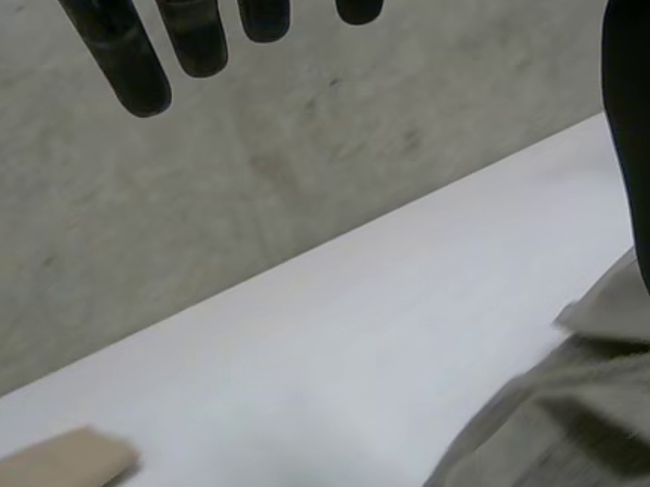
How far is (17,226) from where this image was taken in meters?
0.569

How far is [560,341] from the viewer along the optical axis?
321mm

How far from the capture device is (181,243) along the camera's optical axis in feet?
2.069

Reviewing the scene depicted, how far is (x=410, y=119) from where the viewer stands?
72.2 cm

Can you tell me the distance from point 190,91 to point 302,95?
0.122 metres

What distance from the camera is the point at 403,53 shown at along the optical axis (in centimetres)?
70.6

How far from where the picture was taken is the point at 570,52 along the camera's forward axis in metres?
0.813

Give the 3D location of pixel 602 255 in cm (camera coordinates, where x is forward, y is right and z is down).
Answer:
(40.2, 19.6, 0.9)

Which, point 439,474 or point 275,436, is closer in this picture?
point 439,474

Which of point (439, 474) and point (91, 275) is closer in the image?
point (439, 474)

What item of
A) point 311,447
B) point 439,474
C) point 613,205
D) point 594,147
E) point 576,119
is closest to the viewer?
point 439,474

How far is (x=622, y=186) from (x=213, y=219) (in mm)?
409

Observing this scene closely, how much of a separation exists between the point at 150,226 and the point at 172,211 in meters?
0.027

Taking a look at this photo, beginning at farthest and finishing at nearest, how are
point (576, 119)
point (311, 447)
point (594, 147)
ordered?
1. point (576, 119)
2. point (594, 147)
3. point (311, 447)

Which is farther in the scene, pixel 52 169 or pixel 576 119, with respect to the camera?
pixel 576 119

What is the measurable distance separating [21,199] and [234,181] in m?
0.199

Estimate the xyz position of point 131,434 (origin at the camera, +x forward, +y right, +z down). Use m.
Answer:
(0.402, -0.126, 0.126)

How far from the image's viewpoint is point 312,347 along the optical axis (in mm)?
430

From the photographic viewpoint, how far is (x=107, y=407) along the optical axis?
18.18 inches

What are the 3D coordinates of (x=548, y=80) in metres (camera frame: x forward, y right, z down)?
(0.803, 0.313, -0.229)

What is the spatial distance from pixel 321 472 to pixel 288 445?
36 millimetres

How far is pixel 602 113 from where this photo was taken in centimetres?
84.1

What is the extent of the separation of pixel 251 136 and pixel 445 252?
0.256 meters
